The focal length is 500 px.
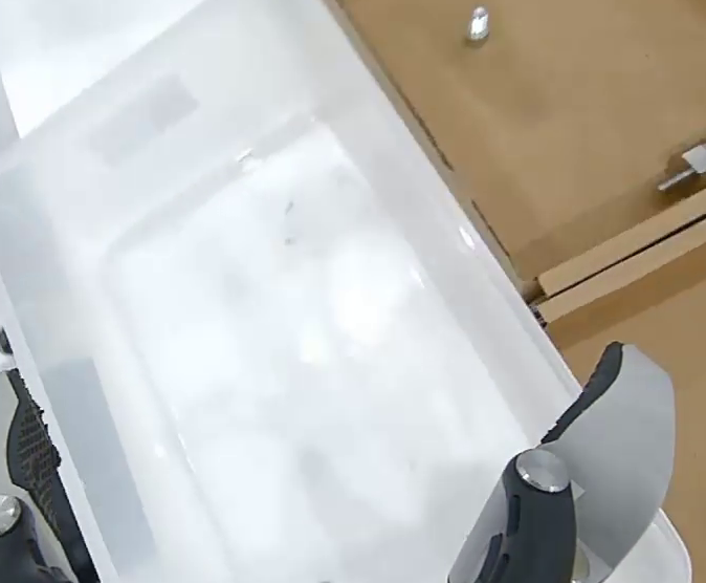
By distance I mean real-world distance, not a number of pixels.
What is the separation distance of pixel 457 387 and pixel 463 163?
124mm

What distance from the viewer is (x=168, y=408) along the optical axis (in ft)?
0.974

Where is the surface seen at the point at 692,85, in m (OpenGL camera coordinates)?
(0.178, 0.108, -0.273)

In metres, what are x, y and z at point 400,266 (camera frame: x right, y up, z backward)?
(0.023, 0.013, -0.286)

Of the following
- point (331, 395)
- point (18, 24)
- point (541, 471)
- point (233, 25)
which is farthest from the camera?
point (18, 24)

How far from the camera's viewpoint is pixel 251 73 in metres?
0.319

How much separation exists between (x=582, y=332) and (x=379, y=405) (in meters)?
0.112

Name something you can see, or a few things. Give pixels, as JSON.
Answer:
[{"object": "clear tray", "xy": [251, 293]}]

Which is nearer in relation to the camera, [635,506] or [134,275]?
[635,506]

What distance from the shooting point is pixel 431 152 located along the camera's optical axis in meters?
0.234

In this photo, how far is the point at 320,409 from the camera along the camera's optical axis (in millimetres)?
281

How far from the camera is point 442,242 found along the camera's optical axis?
0.924 feet

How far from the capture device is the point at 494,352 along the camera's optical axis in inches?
10.53

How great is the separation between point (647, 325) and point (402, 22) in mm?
221

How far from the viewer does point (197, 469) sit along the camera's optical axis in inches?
11.29

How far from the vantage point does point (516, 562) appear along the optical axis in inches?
2.62

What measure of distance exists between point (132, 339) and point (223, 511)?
12.1 centimetres

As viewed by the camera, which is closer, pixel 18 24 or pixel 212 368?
pixel 212 368
